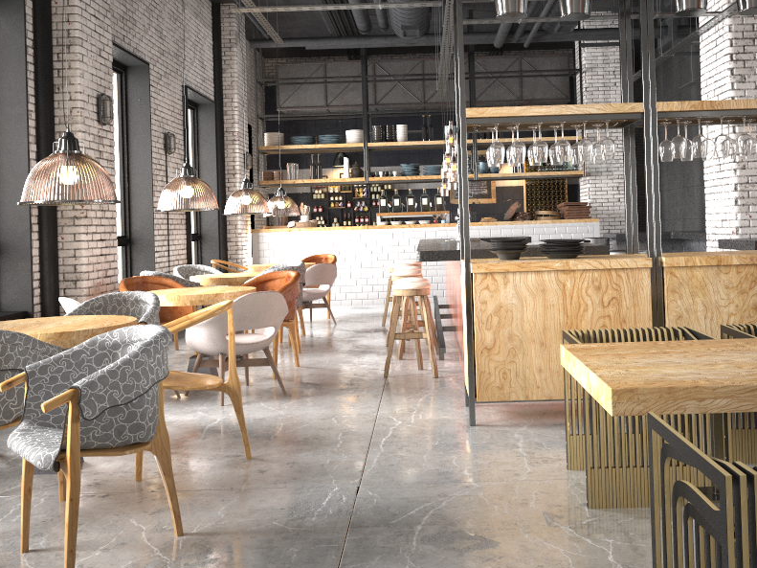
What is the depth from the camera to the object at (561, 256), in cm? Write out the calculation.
Edge pixels: (542, 256), (579, 256)
Real size across the line of sight ≈ 25.2 cm
Size in pixels = 579 − 542 = 37 px
Focal length ≈ 850 px
Depth = focal length × real size ÷ size in pixels = 850 × 25.2 ÷ 37 = 578.9 cm
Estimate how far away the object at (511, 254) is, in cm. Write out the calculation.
Edge pixels: (493, 251), (525, 250)
Real size across the line of sight ≈ 21.2 cm
Size in pixels = √((525 − 493)² + (251 − 250)²) = 32 px
Depth = focal length × real size ÷ size in pixels = 850 × 21.2 ÷ 32 = 563.1 cm
